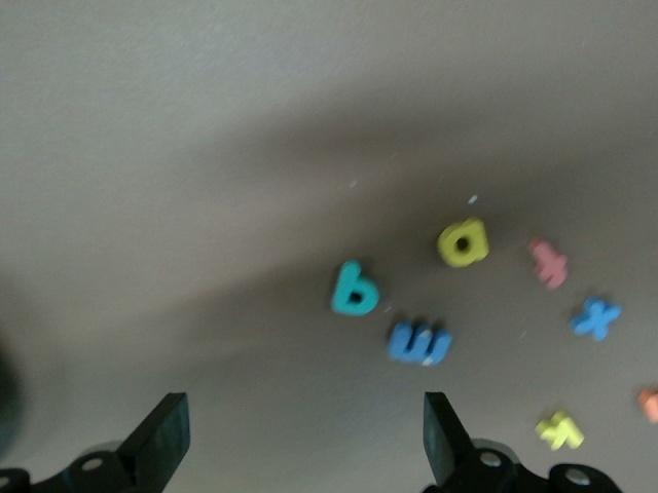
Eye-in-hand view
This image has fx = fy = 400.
greater camera distance (the point at column 511, row 350, the point at column 290, row 111): The point at column 511, row 350.
3D dist the point at column 595, row 425 to the point at column 324, row 92: 31.4 centimeters.
camera depth of the point at column 484, row 155: 22.0 centimeters.
viewer distance to the point at column 356, row 353: 26.2 centimeters.
dist the point at column 576, row 182 to the point at column 511, row 350: 11.7 centimeters.
